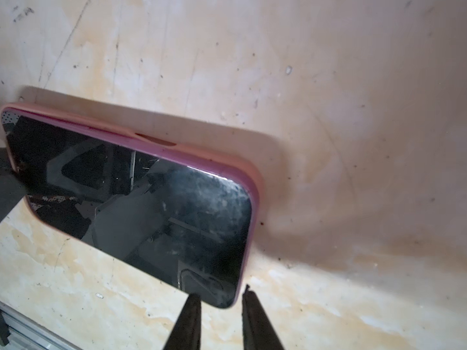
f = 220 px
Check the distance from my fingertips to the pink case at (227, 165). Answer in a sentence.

The pink case at (227, 165) is located 5.9 centimeters from the end effector's fingertips.

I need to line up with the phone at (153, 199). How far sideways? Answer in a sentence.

With respect to the gripper tips, the lateral displacement of the phone at (153, 199) is 3.0 centimeters to the left.

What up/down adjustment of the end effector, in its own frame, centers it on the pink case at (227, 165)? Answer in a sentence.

The up/down offset of the pink case at (227, 165) from the tool axis, in the gripper frame, is 5.5 centimeters up.

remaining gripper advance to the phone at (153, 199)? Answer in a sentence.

Counting only the direction the gripper points, the phone at (153, 199) is ahead of the jaw tips by 2.5 centimeters.

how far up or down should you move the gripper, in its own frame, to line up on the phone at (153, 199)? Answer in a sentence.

On the wrist cam picture, the phone at (153, 199) is away from where the fingers aim, vertically, by 3.8 centimeters up.

